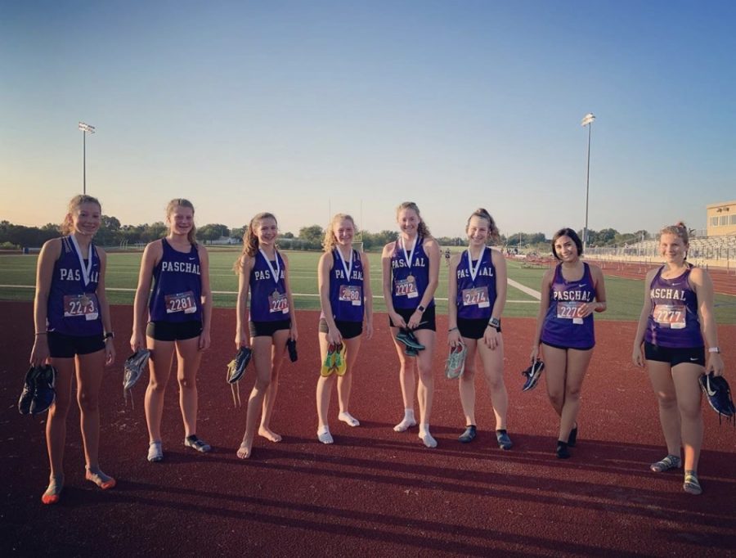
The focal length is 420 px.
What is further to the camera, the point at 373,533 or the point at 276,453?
the point at 276,453

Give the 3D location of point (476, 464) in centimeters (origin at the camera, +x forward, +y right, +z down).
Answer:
(375, 96, 165)

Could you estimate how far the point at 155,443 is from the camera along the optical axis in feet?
12.5

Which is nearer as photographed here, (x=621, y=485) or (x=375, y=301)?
(x=621, y=485)

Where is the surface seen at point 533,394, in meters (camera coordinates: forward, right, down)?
(5.58, 2.19, 1.53)

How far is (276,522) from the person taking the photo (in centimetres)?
295

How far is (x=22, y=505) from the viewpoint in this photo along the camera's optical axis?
121 inches

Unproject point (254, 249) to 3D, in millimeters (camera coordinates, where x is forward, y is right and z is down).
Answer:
(4082, -1094, -280)

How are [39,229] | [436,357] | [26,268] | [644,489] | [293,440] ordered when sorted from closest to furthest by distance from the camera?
[644,489], [293,440], [436,357], [26,268], [39,229]

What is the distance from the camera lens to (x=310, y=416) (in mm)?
4879

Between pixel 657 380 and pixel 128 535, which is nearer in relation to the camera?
pixel 128 535

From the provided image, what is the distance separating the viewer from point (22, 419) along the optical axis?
458cm

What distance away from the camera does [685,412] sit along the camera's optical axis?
3422 millimetres

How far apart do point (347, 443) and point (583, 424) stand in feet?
8.66

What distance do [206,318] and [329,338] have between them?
1.15 metres

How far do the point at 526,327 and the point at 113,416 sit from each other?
868cm

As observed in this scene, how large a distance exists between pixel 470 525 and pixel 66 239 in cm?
367

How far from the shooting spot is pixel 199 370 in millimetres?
6566

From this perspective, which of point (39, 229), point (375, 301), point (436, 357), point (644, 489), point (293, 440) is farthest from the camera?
point (39, 229)

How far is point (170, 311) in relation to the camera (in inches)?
144

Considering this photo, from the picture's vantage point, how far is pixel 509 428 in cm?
459

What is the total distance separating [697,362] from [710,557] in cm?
140

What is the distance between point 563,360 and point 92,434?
4.09 meters
